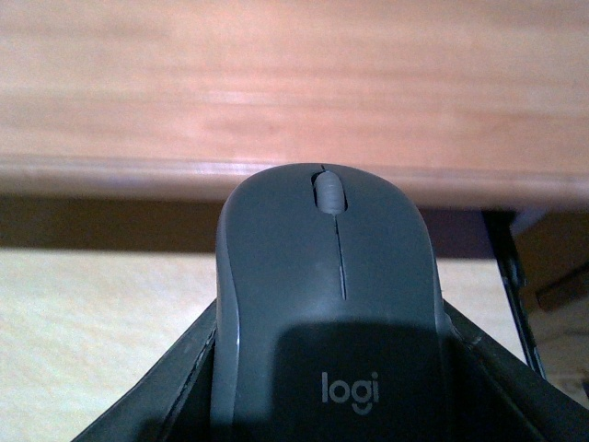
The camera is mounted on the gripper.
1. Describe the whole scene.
A dark computer mouse with a light logo on it is in the foreground, between dark gripper parts at the bottom of the view. Behind it, a brown, wood-look surface runs across the top, with a paler surface below it. The background is slightly blurry.
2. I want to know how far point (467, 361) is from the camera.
around 7.6 centimetres
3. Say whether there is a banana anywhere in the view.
No, there isn't one.
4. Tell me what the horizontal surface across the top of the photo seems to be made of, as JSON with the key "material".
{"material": "wood"}
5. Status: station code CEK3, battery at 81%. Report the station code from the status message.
The station code is CEK3.
